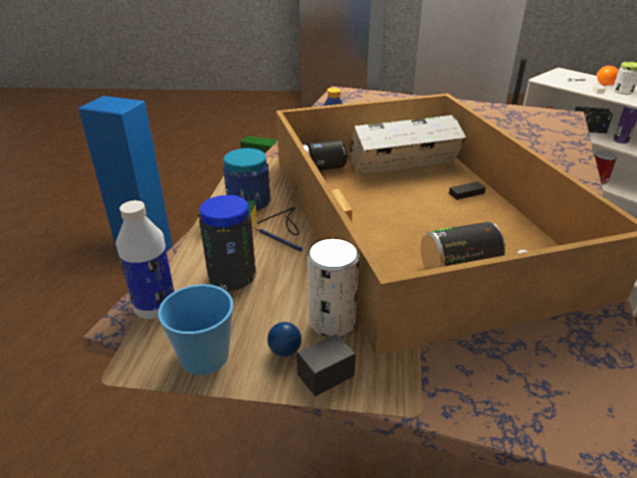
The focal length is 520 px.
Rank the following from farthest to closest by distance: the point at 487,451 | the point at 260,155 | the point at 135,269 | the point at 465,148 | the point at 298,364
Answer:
1. the point at 465,148
2. the point at 260,155
3. the point at 135,269
4. the point at 298,364
5. the point at 487,451

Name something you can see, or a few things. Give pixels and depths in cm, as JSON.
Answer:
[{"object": "can", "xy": [462, 245], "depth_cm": 77.1}, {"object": "cup", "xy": [194, 317], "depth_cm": 68.3}, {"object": "box", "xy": [405, 144], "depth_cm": 105.7}]

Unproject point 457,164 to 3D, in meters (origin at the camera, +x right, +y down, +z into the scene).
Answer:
(0.306, -0.163, 1.143)

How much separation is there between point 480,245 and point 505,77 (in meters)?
2.179

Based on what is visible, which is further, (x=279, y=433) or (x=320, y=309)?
(x=279, y=433)

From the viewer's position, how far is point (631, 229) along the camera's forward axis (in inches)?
28.80

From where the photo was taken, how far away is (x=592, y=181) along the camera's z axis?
1084 mm

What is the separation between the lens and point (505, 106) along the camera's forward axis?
146.2 cm

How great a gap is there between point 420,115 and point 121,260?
0.762 m

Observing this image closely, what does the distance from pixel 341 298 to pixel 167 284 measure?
0.251m

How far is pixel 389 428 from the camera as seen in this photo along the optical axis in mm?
605

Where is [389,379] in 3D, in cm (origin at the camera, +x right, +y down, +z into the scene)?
(8.9, 17.6, 64.7)

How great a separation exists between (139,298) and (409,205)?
52.6 centimetres

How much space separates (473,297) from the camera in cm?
67.2

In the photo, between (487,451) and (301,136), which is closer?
(487,451)

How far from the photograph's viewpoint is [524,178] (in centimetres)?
94.8

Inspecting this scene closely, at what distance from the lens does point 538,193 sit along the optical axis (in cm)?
91.4

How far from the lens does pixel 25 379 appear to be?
178.5cm
